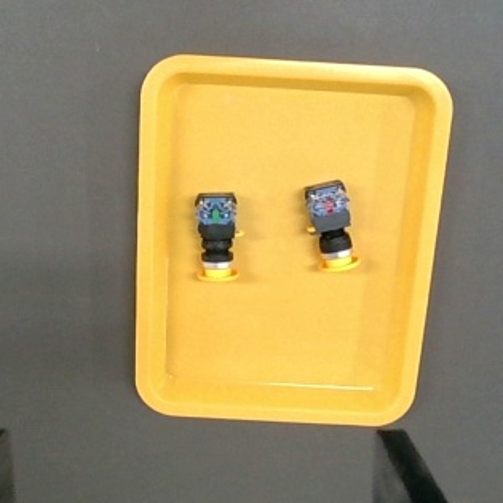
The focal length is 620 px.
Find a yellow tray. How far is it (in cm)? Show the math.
Position in the image: (293, 342)
Edges: (279, 421), (299, 62)
Span in the image = sqrt((299 - 279)^2 + (421 - 62)^2) = 360 px
Physical span: about 33.2 cm
Depth = focal length * physical span / span in the image = 620 * 33.2 / 360 = 57.2 cm
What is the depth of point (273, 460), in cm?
63.4
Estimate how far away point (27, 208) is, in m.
0.580
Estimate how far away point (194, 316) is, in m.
0.596
